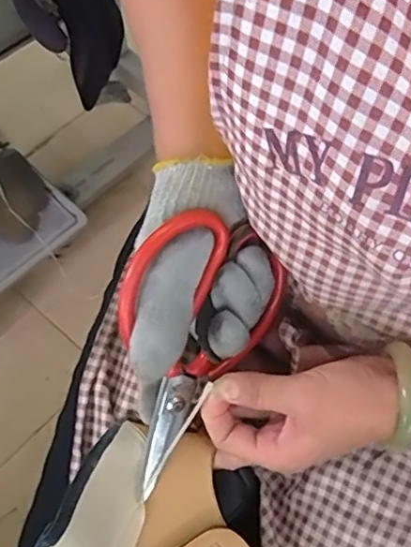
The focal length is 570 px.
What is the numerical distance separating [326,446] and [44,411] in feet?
2.779

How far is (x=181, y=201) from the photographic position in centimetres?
31.8

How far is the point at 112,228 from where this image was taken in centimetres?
121.7

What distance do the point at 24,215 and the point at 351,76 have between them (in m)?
0.987

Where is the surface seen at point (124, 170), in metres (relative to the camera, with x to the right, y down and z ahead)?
(-0.169, -0.217, 1.233)

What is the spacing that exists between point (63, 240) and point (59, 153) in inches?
12.86

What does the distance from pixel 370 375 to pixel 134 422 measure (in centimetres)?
16.0

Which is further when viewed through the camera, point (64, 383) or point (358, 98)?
point (64, 383)

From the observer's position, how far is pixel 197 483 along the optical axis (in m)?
0.367

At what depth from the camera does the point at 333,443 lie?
311mm

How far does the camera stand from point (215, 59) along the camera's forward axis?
24.4cm

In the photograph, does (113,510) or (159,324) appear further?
(113,510)

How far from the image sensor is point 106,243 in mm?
1201

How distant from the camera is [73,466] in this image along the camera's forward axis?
0.389 m

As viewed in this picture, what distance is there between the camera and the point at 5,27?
3.710 feet

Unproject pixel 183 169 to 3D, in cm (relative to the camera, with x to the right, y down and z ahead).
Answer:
(-1.2, -5.9, 32.7)

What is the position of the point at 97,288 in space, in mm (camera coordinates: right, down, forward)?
(-216, 33, 1160)

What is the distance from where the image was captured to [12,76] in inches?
52.91

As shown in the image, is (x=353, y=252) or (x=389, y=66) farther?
(x=353, y=252)

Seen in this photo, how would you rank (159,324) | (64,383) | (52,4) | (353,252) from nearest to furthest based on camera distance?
(353,252), (159,324), (52,4), (64,383)

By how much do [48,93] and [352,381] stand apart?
129.1cm

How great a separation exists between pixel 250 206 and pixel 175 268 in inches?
2.07

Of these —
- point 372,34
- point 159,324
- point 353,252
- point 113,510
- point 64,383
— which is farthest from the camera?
point 64,383
